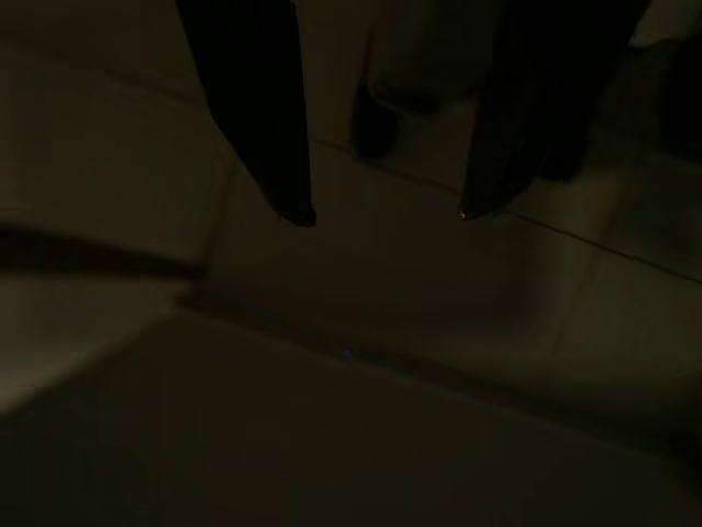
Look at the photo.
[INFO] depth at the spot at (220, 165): 67 cm
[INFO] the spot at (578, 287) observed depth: 68 cm
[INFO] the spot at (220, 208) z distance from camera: 68 cm
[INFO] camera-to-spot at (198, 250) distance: 69 cm
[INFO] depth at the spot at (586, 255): 67 cm
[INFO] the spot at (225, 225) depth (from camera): 68 cm
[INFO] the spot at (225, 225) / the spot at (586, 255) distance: 56 cm
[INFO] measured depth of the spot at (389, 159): 65 cm
